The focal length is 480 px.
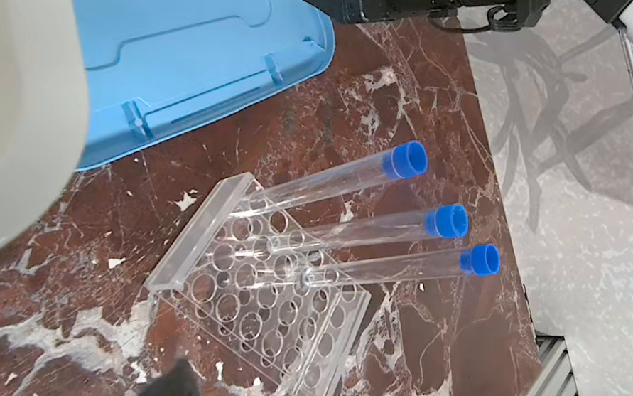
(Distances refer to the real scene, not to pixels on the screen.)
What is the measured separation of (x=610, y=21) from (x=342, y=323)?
0.28m

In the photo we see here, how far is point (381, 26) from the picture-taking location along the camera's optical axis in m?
0.48

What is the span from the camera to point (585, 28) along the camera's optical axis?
530 millimetres

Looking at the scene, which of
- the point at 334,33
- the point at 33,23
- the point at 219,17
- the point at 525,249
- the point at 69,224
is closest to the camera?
the point at 33,23

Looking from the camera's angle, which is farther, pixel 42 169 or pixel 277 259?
pixel 277 259

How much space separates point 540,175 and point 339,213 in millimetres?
360

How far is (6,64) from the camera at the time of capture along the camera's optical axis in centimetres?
12.1

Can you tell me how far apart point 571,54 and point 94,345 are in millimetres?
564

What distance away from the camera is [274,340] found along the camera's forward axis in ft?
1.17

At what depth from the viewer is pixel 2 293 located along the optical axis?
0.893ft

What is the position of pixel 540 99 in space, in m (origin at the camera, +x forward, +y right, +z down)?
(0.597, 0.305, -0.124)

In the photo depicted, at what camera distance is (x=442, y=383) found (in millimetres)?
476

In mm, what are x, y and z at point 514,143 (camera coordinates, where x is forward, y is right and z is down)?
(643, 283, -70)

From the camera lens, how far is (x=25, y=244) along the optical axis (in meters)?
0.28

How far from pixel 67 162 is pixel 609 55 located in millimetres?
594

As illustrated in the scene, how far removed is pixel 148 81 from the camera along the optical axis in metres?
0.32

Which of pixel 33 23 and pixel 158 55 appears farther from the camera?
pixel 158 55

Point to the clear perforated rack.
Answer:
(260, 306)
